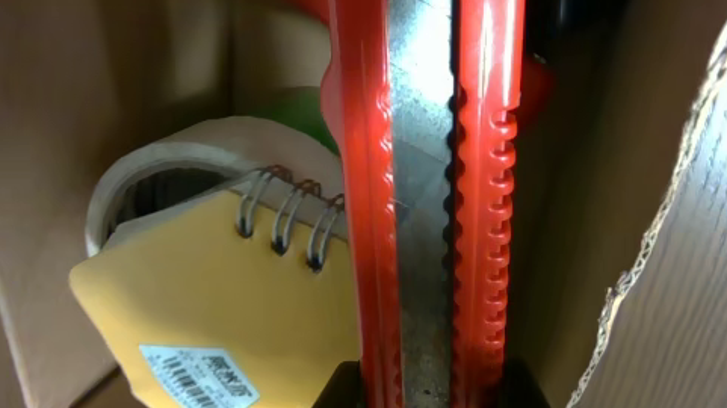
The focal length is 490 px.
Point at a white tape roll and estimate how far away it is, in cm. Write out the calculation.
Location: (230, 145)
Edges: (90, 202), (321, 145)
Size in the image = sqrt((321 - 90)^2 + (202 - 145)^2) = 238 px
Real size ≈ 6.5 cm
Distance = focal length * real size / size in the image = 490 * 6.5 / 238 = 13.4 cm
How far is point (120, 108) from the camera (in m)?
0.148
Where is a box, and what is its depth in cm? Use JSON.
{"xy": [109, 43], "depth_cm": 13.8}
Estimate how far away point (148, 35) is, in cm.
15.1
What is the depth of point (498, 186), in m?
0.066
